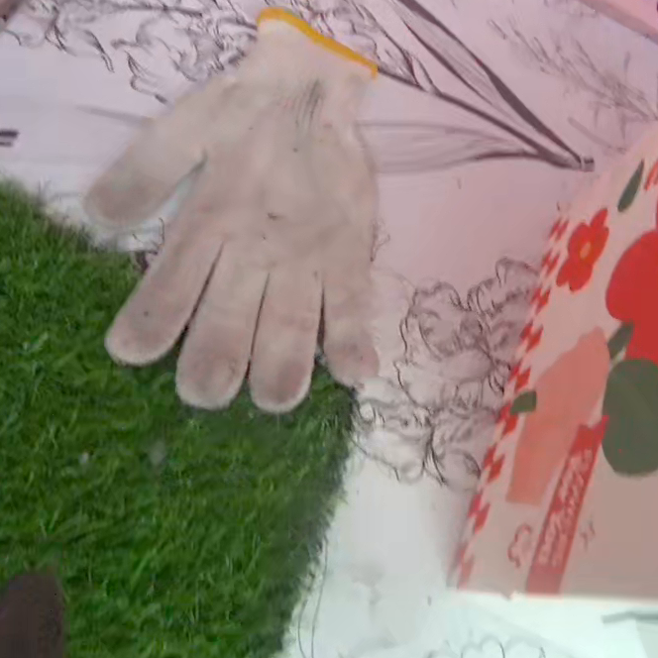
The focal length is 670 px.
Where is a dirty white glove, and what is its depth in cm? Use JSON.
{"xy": [264, 263], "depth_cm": 33.6}
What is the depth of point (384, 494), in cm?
31.4
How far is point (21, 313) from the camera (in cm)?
29.2
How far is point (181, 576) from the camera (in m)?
0.27
